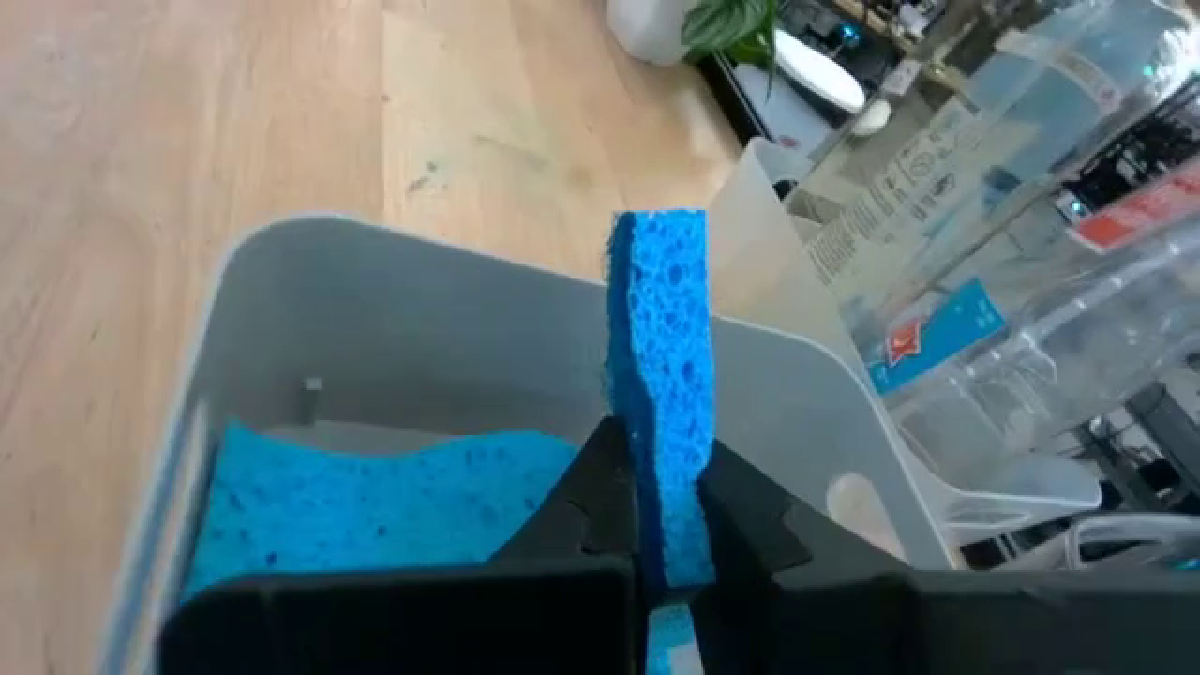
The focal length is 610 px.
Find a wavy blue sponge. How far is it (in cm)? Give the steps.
Position in the image: (659, 359)
Edge pixels: (661, 212), (661, 599)
Apparent size = 599 - 212 = 387 px
Physical size ≈ 5.7 cm
Distance from the camera = focal length × physical size / apparent size = 610 × 5.7 / 387 = 9.0 cm
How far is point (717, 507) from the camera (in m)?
0.07
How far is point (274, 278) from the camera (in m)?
0.14
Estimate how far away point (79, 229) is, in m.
0.19
